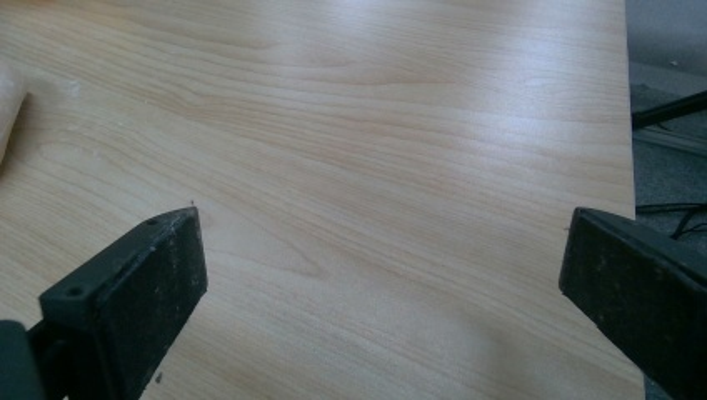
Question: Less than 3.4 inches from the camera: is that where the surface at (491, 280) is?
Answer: No

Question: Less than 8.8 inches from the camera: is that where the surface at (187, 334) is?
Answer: Yes

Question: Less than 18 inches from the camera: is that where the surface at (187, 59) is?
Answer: Yes

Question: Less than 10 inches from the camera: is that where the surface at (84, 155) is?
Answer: Yes

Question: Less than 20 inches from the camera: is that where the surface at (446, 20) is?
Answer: Yes

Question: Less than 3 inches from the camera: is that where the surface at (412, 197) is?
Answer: No

